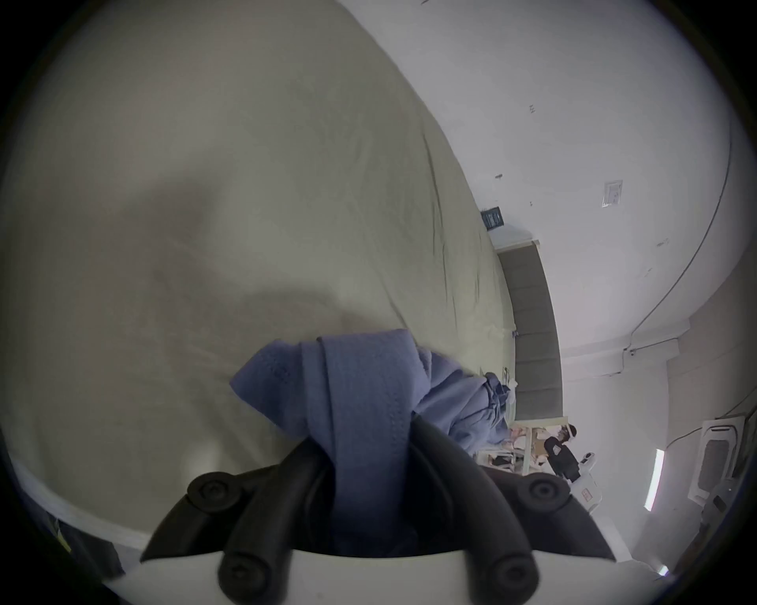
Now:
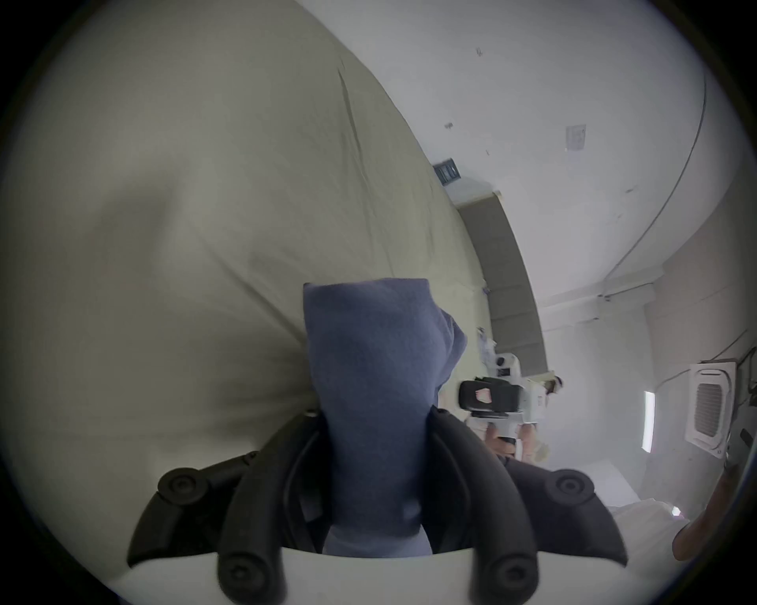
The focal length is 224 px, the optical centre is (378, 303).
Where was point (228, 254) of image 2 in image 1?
[384, 286]
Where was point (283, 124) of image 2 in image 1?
[401, 188]
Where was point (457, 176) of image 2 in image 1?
[500, 223]
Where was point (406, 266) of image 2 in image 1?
[462, 306]
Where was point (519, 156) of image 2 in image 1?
[559, 208]
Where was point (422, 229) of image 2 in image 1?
[473, 275]
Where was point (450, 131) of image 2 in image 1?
[500, 181]
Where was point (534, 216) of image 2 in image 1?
[568, 266]
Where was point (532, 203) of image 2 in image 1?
[567, 254]
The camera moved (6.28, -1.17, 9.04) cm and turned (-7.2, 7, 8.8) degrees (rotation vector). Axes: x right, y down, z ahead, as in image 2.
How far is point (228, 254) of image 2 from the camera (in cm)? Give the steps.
In image 1: (384, 286)
Lens distortion: too large to triangulate
Depth ≈ 10.8 cm
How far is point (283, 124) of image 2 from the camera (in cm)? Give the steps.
In image 1: (401, 188)
Lens distortion: too large to triangulate
Depth ≈ 15.5 cm
